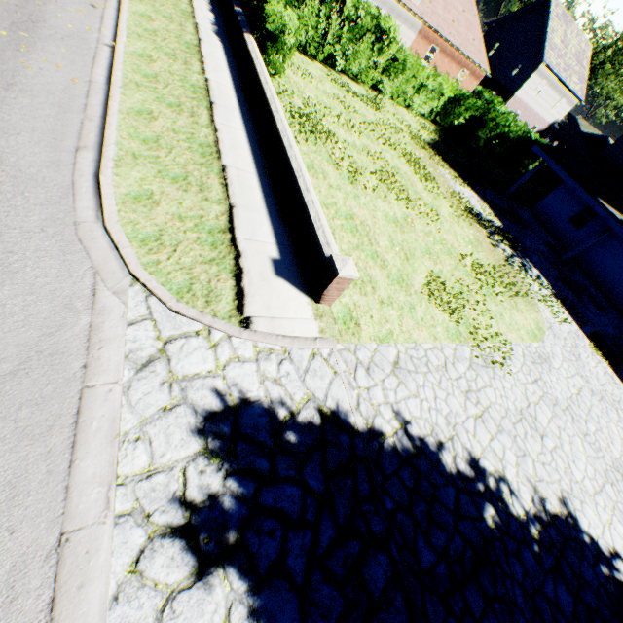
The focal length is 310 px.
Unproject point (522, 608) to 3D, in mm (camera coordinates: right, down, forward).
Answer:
(2978, 4203, 4402)

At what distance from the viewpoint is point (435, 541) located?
14.3ft

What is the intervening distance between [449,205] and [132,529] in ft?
46.1

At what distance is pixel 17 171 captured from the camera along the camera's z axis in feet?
14.7

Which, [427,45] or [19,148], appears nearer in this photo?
[19,148]

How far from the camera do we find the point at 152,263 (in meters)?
4.55

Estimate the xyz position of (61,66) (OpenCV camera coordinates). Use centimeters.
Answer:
(-498, -488, 621)

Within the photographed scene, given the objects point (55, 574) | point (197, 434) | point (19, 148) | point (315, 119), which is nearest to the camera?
point (55, 574)

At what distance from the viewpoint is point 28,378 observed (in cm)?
320

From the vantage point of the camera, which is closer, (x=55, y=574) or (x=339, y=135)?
(x=55, y=574)

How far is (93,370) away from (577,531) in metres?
8.50

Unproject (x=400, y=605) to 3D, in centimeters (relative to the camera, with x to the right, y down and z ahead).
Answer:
(105, 347, 367)

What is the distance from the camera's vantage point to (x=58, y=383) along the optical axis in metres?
3.29

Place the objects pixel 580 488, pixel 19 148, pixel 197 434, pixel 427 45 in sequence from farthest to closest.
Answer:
pixel 427 45
pixel 580 488
pixel 19 148
pixel 197 434

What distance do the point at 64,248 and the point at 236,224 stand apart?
8.80 ft

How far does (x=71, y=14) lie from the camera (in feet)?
24.5

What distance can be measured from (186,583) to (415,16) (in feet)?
127

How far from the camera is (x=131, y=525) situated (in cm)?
294

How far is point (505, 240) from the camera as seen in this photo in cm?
1407

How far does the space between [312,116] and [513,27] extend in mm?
44145

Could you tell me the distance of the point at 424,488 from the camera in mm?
4750

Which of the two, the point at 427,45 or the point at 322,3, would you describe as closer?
the point at 322,3

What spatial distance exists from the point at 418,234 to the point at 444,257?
1.11 meters
